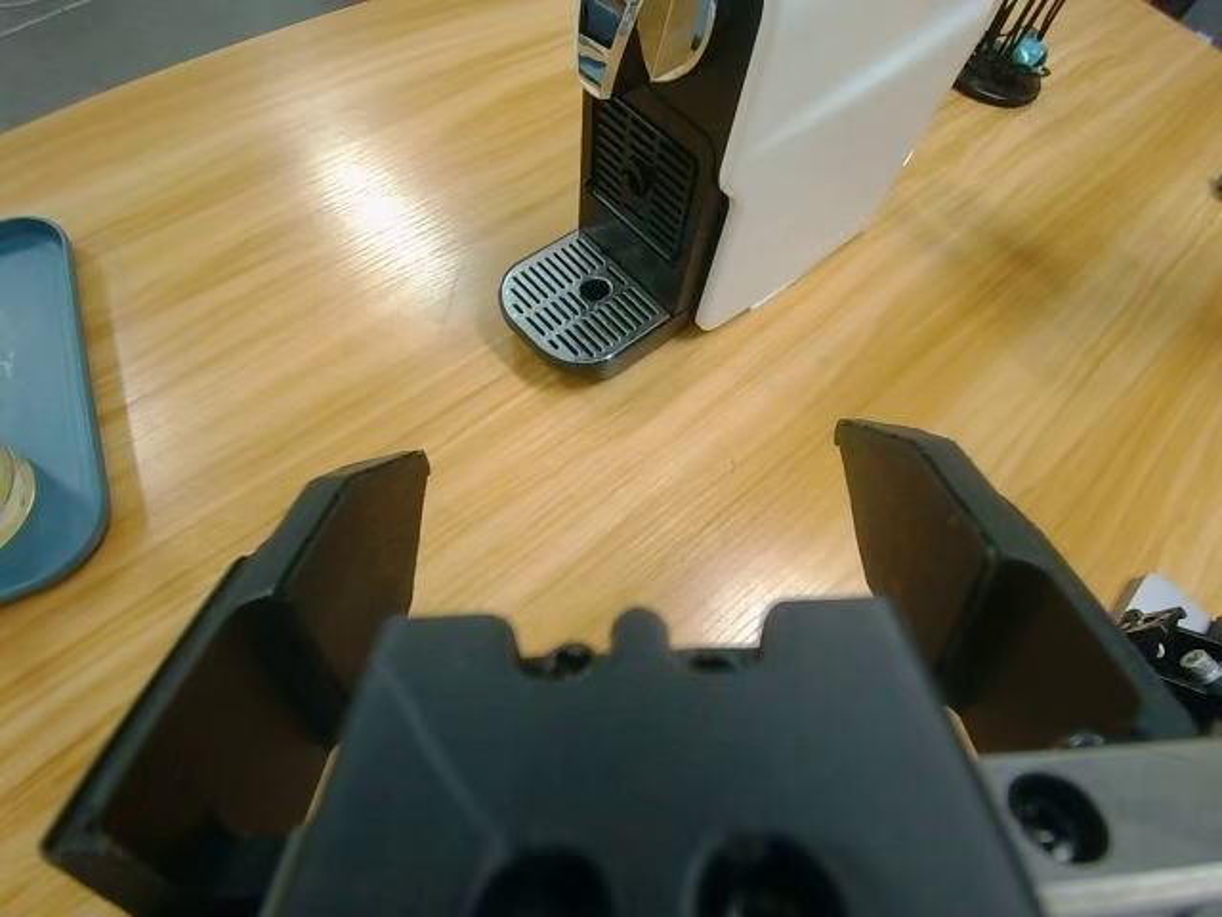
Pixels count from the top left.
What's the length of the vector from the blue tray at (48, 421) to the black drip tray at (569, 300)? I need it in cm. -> 27.1 centimeters
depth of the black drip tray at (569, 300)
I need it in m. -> 0.320 meters
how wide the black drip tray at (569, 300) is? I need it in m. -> 0.085 meters
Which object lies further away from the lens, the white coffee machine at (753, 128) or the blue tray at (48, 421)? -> The blue tray
